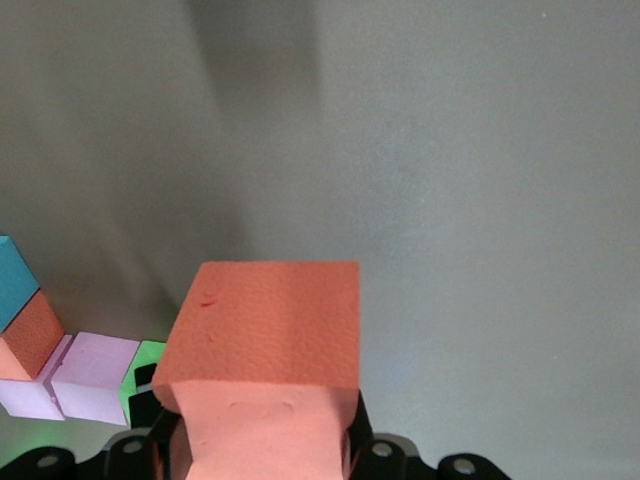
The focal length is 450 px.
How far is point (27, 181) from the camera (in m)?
0.337
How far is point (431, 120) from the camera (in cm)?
27.8
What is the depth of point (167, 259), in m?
0.373
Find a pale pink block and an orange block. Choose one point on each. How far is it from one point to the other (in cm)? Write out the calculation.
Pale pink block: at (88, 381), depth ≈ 40.6 cm
Orange block: at (15, 353), depth ≈ 38.4 cm
Difference in the image plane ≈ 6.1 cm
Depth difference = 40.6 - 38.4 = 2.2 cm
Distance = √(difference in the image plane² + depth difference²) = √(6.1² + 2.2²) = 6.5 cm
